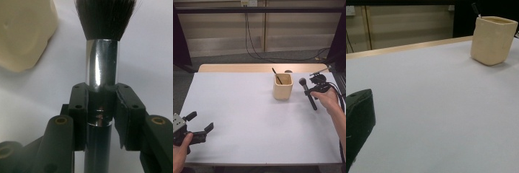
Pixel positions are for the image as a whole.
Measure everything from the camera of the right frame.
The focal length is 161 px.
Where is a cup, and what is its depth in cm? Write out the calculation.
Pixel: (492, 40)
Edge pixels: (472, 36), (510, 45)
Apparent size = √((510 − 472)² + (45 − 36)²) = 39 px
Actual size ≈ 9.8 cm
Depth = focal length × actual size ÷ apparent size = 161 × 9.8 ÷ 39 = 40.5 cm
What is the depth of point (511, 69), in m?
0.41
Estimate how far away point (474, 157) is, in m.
0.20
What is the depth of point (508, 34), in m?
0.38
